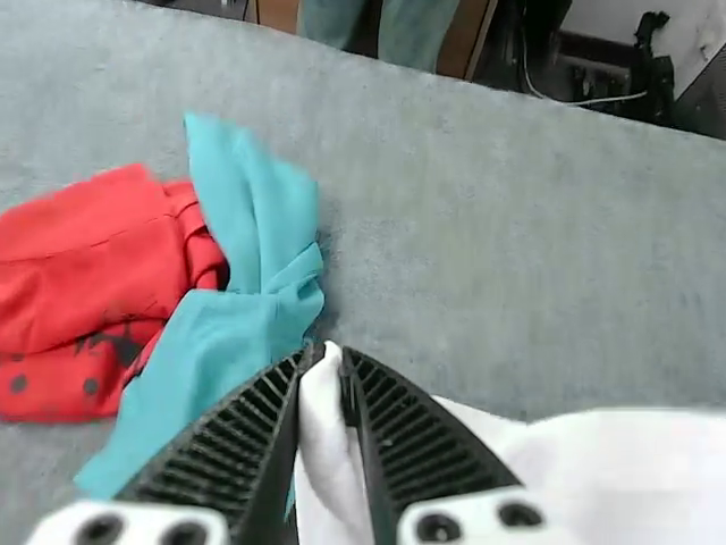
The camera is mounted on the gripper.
The point at column 135, row 168 has a depth from the camera of 34.6cm.
Checking the red shirt seen at column 92, row 285 against the point at column 277, row 21, the one with less depth is the red shirt seen at column 92, row 285.
Between the teal shirt seen at column 244, row 285 and the point at column 498, row 251, the more distant from the lens is the point at column 498, row 251.
Relative to the camera, the point at column 243, row 233 sits at a depth of 31.1cm.
From the viewpoint of this photo, the point at column 562, row 147 is 44.5cm away.
Ranking the point at column 538, row 261 and the point at column 241, row 404 by depth, the farther comes out as the point at column 538, row 261.
The distance separating the teal shirt seen at column 244, row 285 and the red shirt seen at column 92, row 285 is roughly 8.6cm.
